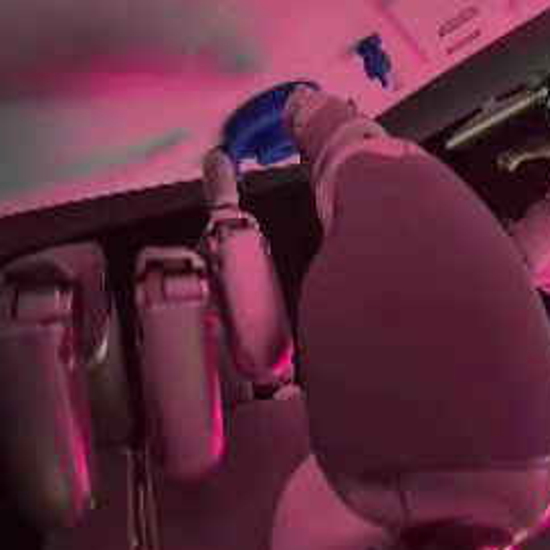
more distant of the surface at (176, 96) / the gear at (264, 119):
gear at (264, 119)
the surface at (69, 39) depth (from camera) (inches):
2.3
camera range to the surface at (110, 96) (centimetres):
9.1
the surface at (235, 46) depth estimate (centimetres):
9.8
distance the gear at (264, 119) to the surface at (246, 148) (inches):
1.0
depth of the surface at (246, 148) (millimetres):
170
